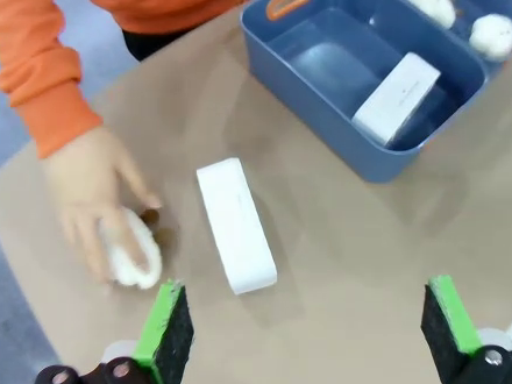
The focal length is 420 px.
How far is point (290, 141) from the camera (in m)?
0.53
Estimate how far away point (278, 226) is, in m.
0.48
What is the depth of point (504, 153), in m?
0.55
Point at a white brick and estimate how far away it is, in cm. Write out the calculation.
Location: (236, 226)
Endpoints: (214, 163), (256, 288)
Size in the image = sqrt((256 - 214)^2 + (288 - 163)^2) = 132 px
Physical size: about 13.6 cm
Distance = focal length * physical size / size in the image = 420 * 13.6 / 132 = 43.3 cm
